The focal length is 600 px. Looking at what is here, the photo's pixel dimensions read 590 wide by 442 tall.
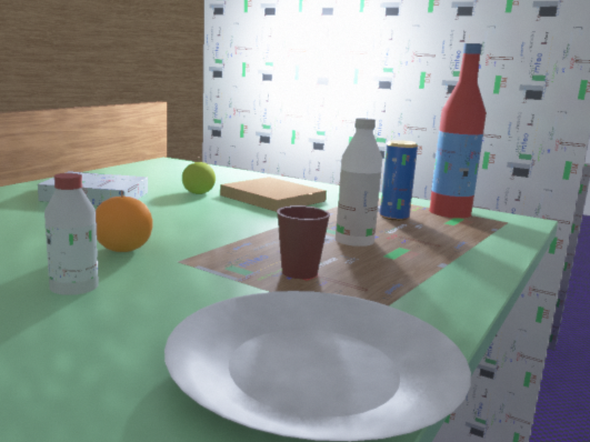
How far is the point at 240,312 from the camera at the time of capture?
0.61 m

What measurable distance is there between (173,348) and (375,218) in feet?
1.52

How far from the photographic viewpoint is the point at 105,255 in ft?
2.61

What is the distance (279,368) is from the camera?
1.735 feet

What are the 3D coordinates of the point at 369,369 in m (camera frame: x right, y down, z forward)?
(0.067, 0.133, 0.538)

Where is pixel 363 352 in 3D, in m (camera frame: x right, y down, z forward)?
(0.065, 0.125, 0.568)

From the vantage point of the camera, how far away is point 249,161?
1649mm

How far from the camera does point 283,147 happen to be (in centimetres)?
158.5

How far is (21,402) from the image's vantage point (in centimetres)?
45.7

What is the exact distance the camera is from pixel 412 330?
590mm

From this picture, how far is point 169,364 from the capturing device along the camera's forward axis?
484mm

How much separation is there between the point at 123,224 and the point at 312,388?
388 millimetres

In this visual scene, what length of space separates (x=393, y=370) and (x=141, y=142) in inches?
42.88

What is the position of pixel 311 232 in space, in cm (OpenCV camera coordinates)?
(2.0, 1.4, 73.2)

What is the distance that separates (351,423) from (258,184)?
76.8 cm

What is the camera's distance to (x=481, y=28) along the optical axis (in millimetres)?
1290

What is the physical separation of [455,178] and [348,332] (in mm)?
558

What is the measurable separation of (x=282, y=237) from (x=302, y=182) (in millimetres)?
591
